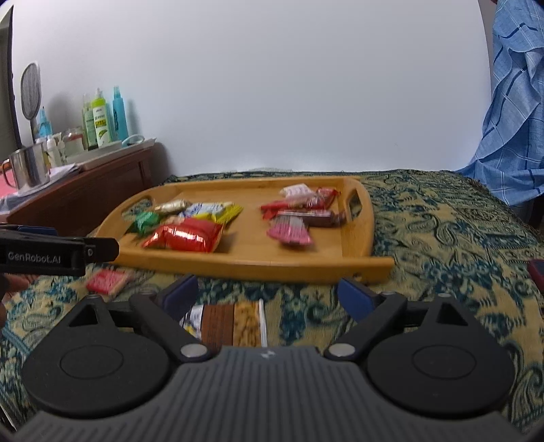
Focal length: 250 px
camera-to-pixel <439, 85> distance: 49.0 cm
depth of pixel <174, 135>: 69.5 cm
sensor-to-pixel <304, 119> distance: 61.1 cm
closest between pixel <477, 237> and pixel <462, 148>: pixel <477, 237>
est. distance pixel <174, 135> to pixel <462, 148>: 84.1 cm
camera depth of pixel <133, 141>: 70.3 cm
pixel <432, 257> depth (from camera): 22.3 cm
